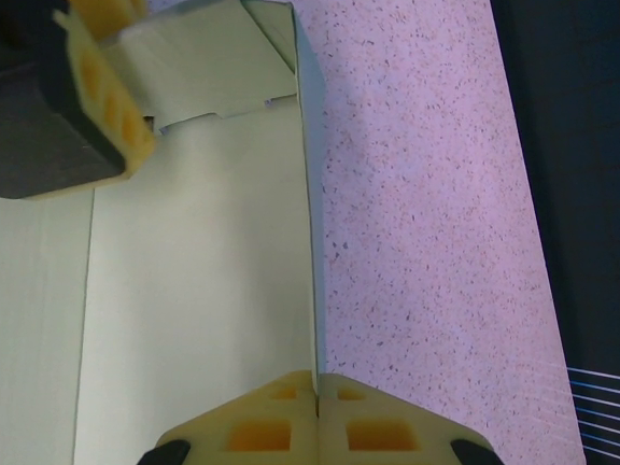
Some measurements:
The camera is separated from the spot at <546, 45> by 38.8 cm.
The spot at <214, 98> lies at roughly 13.5 cm from the camera.
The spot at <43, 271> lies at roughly 14.5 cm from the camera.
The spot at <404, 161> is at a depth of 30.1 cm.
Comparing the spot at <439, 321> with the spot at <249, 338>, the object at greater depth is the spot at <439, 321>.
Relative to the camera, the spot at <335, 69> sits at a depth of 26.4 cm.
